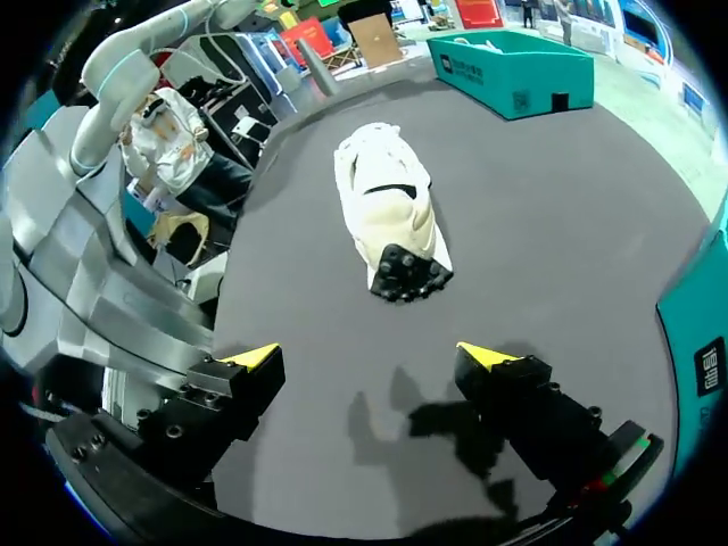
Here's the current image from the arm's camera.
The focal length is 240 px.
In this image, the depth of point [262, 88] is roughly 435 cm.
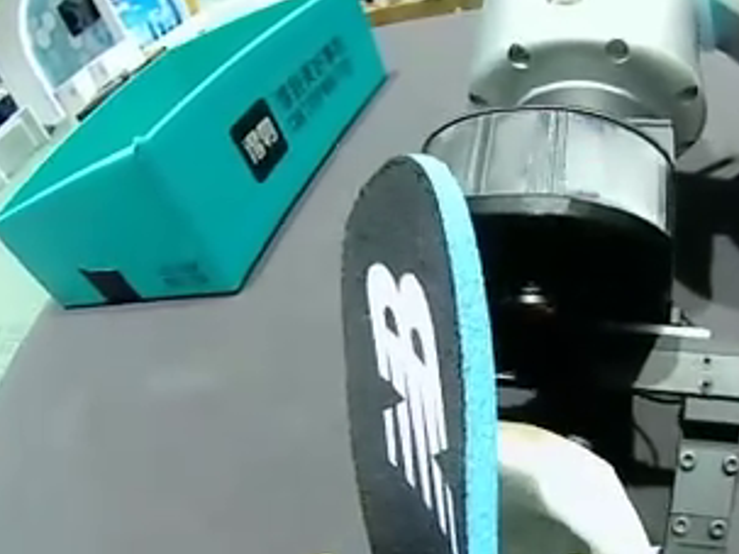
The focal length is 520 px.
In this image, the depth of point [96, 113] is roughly 56 cm.
